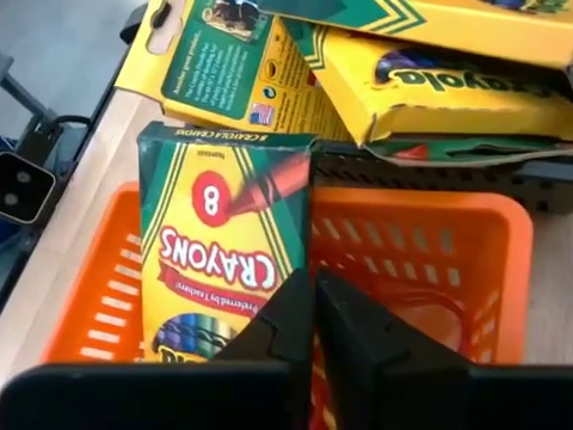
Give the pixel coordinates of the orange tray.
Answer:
(427, 245)

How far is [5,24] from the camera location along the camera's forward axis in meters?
3.08

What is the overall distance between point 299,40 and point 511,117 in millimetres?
74

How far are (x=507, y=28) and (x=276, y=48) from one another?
0.09 meters

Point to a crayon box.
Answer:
(225, 239)

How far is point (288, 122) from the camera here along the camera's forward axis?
0.504 feet

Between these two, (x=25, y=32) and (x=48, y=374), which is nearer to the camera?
(x=48, y=374)

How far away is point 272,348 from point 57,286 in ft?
0.82

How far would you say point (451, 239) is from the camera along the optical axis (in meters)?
0.12

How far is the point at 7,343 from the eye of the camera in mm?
256

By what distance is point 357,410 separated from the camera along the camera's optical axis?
0.07m

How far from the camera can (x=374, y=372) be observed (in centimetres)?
6.0

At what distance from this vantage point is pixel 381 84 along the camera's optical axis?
10.4 cm

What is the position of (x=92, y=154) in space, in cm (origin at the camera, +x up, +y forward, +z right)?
(4.9, 30.6, -15.7)

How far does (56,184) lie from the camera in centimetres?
29.7

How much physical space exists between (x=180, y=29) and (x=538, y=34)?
0.398 ft

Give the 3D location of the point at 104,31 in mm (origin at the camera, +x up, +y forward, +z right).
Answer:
(1214, 2516, -1208)

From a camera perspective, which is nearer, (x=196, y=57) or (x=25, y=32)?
(x=196, y=57)

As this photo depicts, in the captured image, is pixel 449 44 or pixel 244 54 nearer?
pixel 449 44
